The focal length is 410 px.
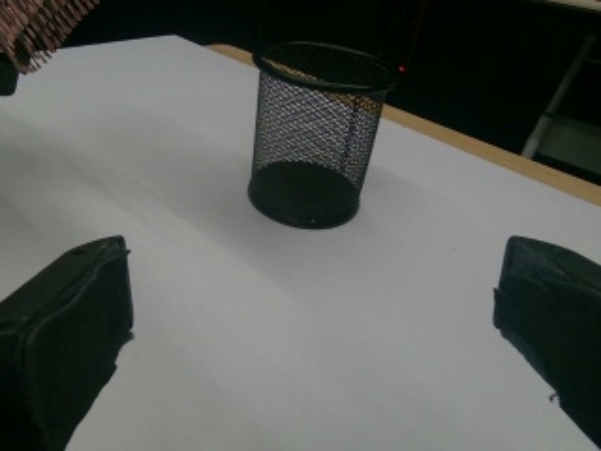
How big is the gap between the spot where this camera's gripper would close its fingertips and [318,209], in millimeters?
160

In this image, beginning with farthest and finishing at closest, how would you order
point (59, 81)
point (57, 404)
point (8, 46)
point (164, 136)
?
point (59, 81), point (164, 136), point (8, 46), point (57, 404)

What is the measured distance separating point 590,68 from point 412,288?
153.9cm

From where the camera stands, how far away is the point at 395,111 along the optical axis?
0.531m

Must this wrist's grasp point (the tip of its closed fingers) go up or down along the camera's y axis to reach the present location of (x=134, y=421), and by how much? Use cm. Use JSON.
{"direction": "down", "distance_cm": 7.2}

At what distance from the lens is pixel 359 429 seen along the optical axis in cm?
17.3

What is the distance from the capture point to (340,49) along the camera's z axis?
283mm

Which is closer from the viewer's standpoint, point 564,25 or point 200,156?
point 200,156

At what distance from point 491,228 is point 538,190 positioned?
0.317ft

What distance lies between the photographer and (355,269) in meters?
0.253

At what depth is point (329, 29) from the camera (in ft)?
4.655

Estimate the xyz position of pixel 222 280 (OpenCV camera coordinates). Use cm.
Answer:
(-4.4, 3.1, 22.8)

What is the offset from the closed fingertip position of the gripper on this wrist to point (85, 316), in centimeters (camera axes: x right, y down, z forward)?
(-3.9, 0.9, -4.5)

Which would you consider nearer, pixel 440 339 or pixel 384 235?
pixel 440 339

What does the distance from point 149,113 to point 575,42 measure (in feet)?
4.841

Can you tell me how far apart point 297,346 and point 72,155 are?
236mm

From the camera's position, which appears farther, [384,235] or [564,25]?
[564,25]

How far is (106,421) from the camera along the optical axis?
0.517 feet

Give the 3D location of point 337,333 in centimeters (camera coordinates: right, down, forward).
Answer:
(1.9, 5.6, 21.1)

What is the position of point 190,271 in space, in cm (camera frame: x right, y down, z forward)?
(-6.3, 2.6, 23.0)

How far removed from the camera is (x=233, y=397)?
0.175 metres

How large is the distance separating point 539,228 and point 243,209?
0.226 meters

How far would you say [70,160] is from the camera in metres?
0.301

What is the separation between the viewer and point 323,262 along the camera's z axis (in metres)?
0.254

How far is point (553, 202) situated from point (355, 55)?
0.217m

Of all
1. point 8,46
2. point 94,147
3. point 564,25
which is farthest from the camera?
point 564,25

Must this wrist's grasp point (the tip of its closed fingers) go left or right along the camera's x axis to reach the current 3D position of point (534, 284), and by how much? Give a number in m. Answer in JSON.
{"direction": "right", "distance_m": 0.043}
